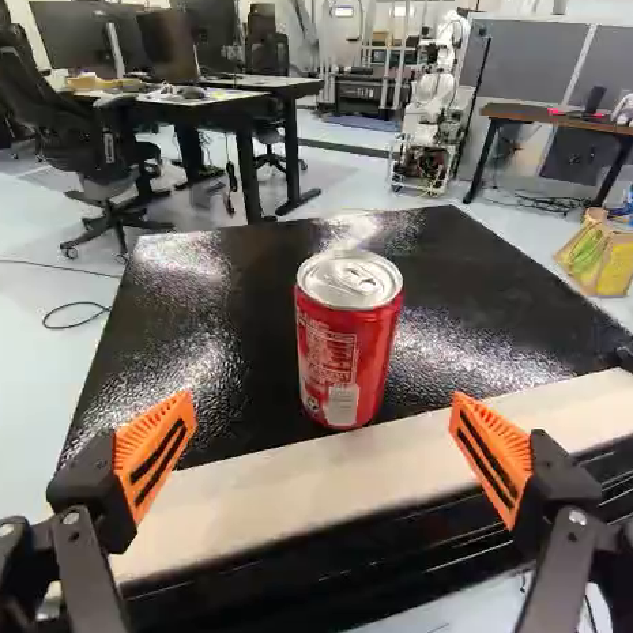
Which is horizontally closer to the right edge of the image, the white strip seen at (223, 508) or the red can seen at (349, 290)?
the red can
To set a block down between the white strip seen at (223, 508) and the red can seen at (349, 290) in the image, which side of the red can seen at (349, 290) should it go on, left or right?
left
